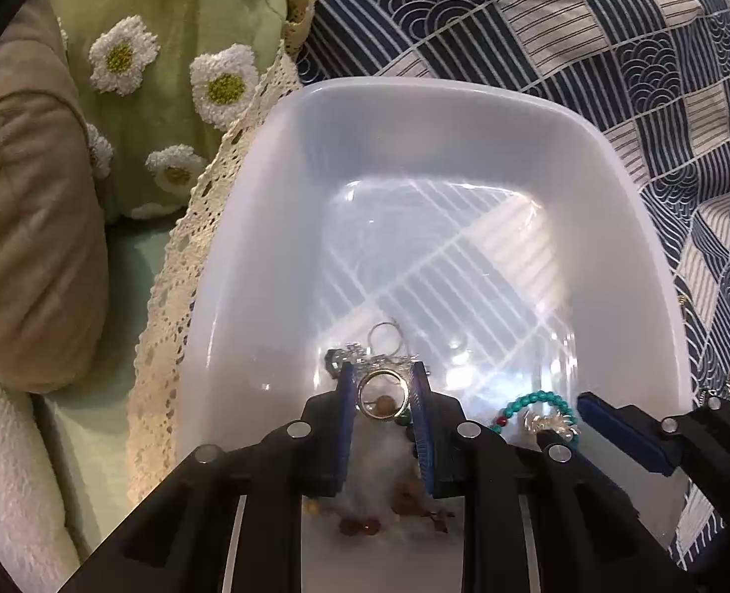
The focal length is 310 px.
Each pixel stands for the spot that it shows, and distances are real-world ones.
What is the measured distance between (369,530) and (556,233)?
21.7 cm

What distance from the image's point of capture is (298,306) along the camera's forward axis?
0.518 ft

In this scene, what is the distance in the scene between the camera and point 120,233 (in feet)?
0.685

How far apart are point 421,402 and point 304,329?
0.087 m

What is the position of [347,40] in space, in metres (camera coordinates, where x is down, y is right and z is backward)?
(-0.180, -0.015, -0.160)

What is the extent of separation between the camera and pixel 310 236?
0.174 m

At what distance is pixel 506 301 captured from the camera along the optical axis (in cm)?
16.8

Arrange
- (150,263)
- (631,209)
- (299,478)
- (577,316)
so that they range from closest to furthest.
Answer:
1. (299,478)
2. (631,209)
3. (577,316)
4. (150,263)

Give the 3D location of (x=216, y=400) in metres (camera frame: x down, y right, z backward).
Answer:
(0.036, -0.052, -0.094)

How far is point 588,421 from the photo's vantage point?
4.20 inches

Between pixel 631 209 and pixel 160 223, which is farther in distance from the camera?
pixel 160 223

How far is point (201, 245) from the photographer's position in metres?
0.141

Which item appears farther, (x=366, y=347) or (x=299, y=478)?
(x=366, y=347)

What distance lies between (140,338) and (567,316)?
0.808ft

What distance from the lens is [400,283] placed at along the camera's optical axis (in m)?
0.177

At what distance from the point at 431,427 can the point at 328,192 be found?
0.163 metres

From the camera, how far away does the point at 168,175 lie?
0.151 m

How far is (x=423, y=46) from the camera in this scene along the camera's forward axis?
0.165m

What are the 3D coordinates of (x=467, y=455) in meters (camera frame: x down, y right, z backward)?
(0.042, 0.027, -0.070)

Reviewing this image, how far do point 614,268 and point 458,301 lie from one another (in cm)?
9.6

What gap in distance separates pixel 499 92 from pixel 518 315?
141mm

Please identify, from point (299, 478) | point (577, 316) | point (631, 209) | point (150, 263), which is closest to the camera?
point (299, 478)
